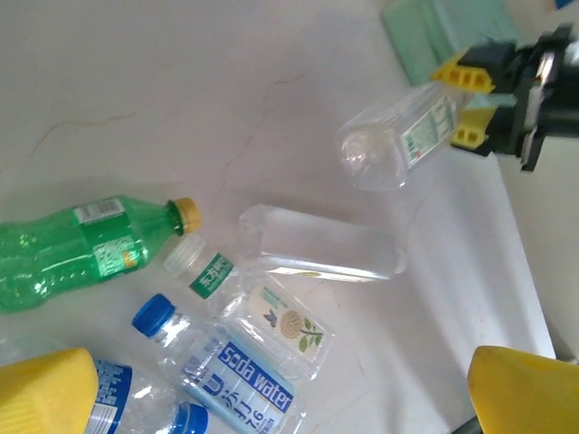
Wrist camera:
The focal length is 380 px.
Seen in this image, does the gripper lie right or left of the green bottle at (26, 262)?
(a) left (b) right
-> b
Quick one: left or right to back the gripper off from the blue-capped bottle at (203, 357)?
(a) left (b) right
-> b
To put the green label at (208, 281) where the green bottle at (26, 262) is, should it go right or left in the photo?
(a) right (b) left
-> b
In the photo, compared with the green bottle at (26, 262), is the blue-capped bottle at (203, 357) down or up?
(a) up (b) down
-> b
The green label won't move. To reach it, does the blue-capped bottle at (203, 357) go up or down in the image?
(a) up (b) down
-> a
